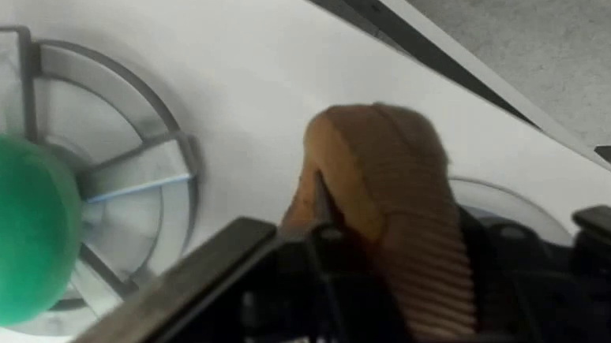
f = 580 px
### what is distance between the surface at [327, 173] and the surface at [50, 225]
a. 11.0 centimetres b. 2.4 centimetres c. 5.1 centimetres
a.

### Distance from camera to the surface at [348, 77]: does it exceed 20 centimetres?
a. Yes b. No
a.

### how much further back is the surface at [327, 173] compared to the surface at [431, 285]
a. 3.6 centimetres b. 0.8 centimetres c. 1.7 centimetres d. 0.4 centimetres
a.

